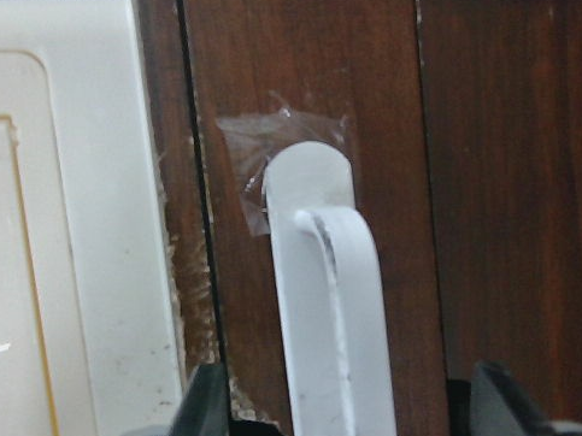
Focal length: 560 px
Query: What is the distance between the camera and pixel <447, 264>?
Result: 206 millimetres
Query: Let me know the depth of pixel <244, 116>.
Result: 184 millimetres
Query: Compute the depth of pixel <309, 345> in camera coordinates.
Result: 183 millimetres
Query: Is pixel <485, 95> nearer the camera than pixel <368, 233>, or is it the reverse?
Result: pixel <368, 233>
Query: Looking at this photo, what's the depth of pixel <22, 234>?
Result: 174 millimetres
